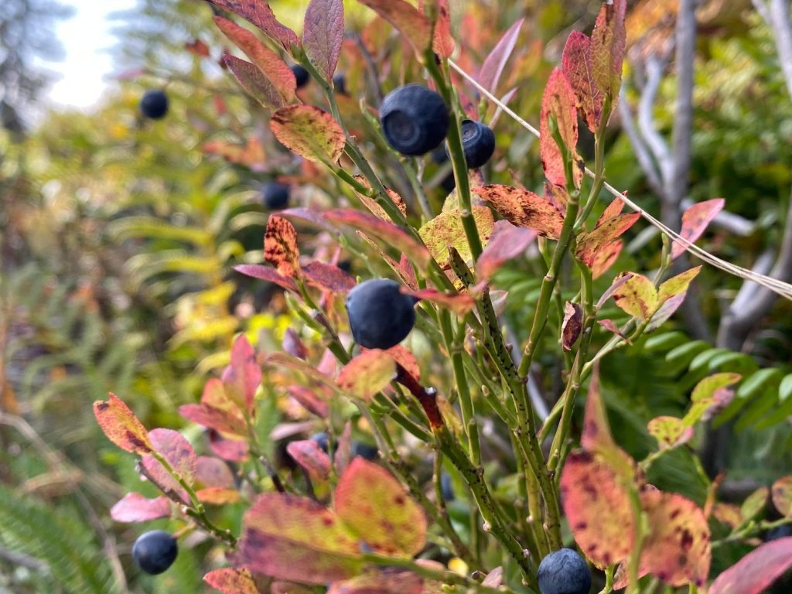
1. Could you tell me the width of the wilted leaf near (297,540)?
approximately 8 mm
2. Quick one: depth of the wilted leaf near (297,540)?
approximately 80 mm
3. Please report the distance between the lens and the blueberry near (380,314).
approximately 99 mm
